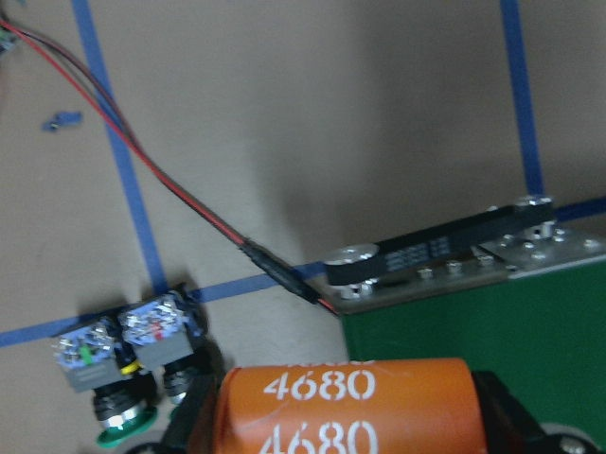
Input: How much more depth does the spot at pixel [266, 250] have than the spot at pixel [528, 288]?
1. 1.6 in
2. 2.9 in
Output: 2. 2.9 in
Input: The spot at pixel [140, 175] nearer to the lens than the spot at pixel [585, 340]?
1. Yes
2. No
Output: 2. No
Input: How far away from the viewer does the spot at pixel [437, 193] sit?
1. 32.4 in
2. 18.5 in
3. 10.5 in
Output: 3. 10.5 in
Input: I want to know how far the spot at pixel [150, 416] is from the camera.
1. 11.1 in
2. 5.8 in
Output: 1. 11.1 in
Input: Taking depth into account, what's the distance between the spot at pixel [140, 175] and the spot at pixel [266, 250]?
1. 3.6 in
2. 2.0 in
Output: 1. 3.6 in
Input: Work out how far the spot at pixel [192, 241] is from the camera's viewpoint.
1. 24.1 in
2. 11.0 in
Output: 2. 11.0 in
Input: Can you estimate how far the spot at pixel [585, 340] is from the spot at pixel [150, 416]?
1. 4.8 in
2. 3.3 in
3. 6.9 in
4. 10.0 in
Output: 4. 10.0 in
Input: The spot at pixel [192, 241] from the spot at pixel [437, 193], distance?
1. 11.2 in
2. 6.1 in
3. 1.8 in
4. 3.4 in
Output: 2. 6.1 in
